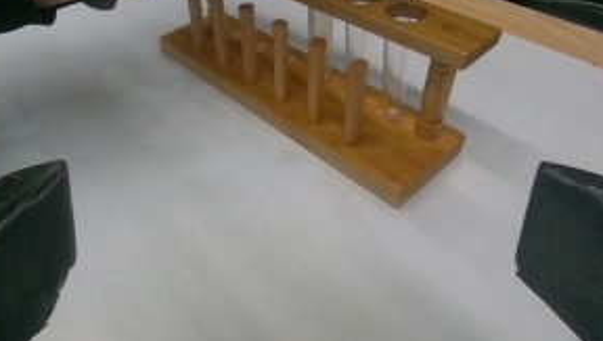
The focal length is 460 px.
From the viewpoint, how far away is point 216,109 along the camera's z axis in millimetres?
326

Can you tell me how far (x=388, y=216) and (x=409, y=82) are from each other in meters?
0.134

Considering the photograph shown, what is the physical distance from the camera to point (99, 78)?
353mm

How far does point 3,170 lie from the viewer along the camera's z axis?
0.277 metres

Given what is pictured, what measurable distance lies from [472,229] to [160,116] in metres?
0.215

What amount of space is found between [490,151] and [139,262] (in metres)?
0.223

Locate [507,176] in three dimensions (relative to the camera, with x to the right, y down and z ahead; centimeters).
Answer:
(12.1, 0.3, 28.6)

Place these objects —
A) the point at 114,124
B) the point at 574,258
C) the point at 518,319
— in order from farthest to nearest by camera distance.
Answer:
the point at 114,124
the point at 518,319
the point at 574,258

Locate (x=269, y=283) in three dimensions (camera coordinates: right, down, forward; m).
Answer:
(-0.017, 0.056, 0.229)

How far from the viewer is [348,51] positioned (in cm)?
28.9

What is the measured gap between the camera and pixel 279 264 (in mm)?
238

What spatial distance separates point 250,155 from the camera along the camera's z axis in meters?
0.293

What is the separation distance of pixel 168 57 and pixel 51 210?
1.071ft

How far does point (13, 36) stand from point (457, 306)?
432 millimetres

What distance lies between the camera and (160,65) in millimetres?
367

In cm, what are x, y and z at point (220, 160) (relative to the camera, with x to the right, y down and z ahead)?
(-5.2, -0.7, 29.0)

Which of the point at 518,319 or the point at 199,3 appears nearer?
the point at 518,319

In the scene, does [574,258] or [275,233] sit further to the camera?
[275,233]

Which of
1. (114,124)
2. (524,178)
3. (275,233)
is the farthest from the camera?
(114,124)

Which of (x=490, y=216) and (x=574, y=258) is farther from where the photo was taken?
(x=490, y=216)

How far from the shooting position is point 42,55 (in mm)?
376

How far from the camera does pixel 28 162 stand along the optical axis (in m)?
0.283

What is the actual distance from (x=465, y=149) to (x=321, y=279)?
5.32 inches
